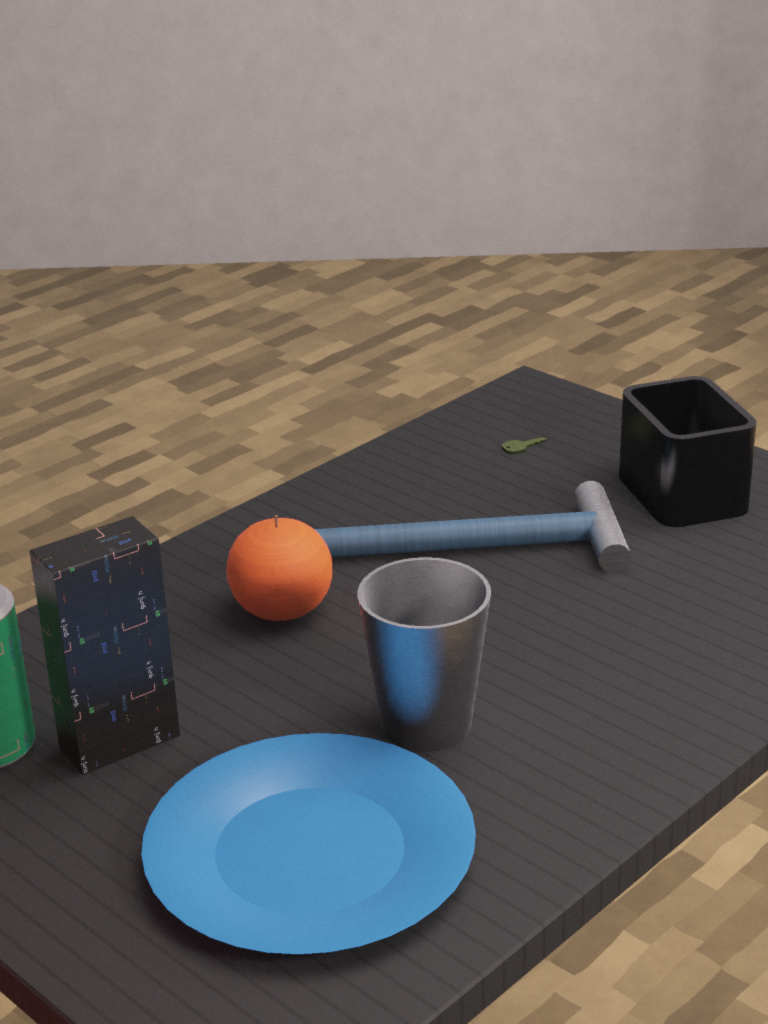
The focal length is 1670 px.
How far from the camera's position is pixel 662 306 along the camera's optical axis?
3785mm

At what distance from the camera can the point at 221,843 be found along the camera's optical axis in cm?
108.5

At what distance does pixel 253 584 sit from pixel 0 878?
1.031ft

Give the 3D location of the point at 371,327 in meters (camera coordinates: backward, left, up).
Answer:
(-3.725, 0.028, 0.412)

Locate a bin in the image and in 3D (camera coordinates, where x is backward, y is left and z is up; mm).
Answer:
(690,462), at (-1405, -258, 42)

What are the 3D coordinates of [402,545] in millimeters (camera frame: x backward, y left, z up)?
(-1393, -15, -28)

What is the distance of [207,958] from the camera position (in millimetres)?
1001

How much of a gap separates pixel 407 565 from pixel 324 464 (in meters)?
0.388

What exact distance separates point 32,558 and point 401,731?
0.921 ft

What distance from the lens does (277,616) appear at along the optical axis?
129.7cm

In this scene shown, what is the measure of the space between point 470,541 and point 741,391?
6.922 ft

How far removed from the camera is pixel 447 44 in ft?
12.618

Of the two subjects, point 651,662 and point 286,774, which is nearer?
point 286,774

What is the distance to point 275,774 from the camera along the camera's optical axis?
1.138 metres

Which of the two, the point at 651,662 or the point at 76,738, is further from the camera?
the point at 651,662

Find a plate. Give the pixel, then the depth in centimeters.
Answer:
(308, 843), 108.3 centimeters

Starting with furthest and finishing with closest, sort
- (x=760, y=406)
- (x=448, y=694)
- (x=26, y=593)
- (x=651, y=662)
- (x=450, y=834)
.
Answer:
(x=760, y=406)
(x=26, y=593)
(x=651, y=662)
(x=448, y=694)
(x=450, y=834)

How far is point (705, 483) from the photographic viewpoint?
1420 millimetres

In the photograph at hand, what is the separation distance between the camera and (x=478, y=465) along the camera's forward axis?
154.3 cm
